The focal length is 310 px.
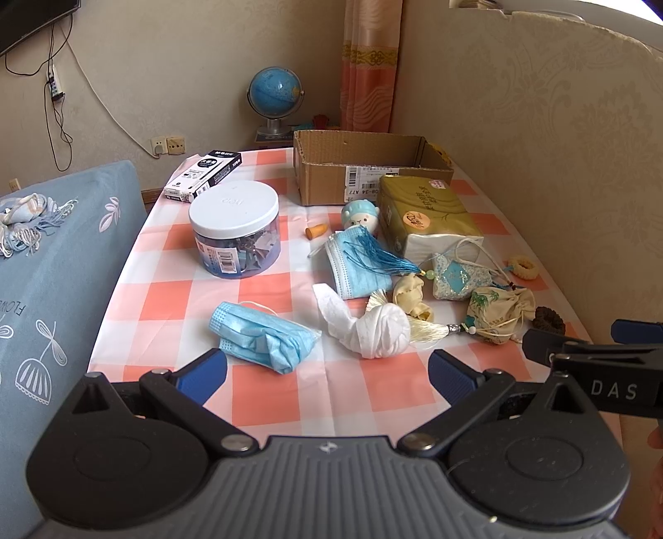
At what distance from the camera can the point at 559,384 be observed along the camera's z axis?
0.073m

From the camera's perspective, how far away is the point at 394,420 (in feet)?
0.727

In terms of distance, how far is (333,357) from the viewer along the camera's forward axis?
0.871ft

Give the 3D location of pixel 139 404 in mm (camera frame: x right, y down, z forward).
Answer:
(-62, 41, 81)

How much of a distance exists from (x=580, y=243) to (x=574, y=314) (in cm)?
9.5

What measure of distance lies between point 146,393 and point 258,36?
53.92 inches

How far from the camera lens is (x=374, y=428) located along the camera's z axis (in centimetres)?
21.6

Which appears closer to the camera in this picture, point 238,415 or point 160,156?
point 238,415

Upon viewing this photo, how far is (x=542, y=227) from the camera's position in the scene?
0.378 m

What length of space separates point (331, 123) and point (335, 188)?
1.024 m

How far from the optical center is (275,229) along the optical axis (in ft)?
1.083

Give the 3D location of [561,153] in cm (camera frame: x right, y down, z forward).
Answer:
(32.8, -17.7, 31.5)

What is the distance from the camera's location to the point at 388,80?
2.719 feet

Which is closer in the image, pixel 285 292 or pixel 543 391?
pixel 543 391

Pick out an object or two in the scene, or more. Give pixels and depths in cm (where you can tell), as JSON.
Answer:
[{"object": "cream drawstring pouch", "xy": [497, 313], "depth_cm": 27.8}, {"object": "blue sachet", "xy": [456, 278], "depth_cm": 31.2}, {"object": "blue sofa", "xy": [54, 290]}, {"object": "small doll", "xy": [361, 216], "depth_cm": 35.6}, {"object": "open cardboard box", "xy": [365, 170], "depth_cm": 39.6}, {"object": "crumpled blue mask", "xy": [265, 336], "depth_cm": 23.6}]

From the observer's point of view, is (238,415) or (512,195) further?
(512,195)

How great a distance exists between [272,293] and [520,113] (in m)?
0.472

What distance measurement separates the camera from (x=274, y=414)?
0.735 feet
